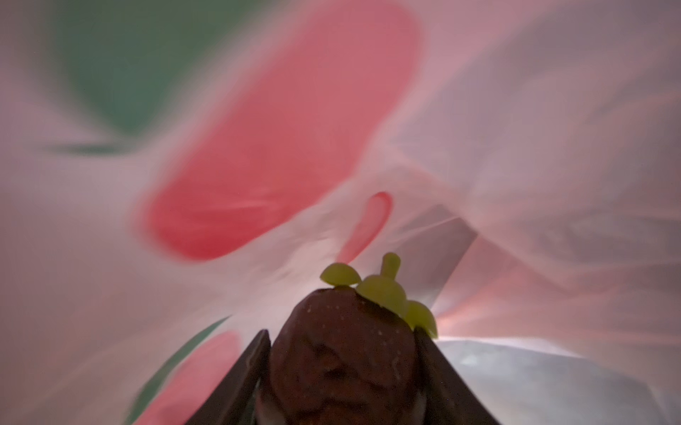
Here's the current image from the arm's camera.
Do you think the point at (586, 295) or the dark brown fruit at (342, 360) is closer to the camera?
The dark brown fruit at (342, 360).
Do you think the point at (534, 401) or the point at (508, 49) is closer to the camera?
The point at (534, 401).
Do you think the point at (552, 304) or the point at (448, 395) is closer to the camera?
The point at (448, 395).
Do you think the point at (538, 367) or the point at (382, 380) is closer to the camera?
The point at (382, 380).
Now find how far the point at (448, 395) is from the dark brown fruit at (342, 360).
Around 1.3 inches.
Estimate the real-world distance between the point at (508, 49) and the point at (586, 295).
Around 5.4 inches.
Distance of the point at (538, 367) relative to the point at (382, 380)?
Around 4.1 inches.
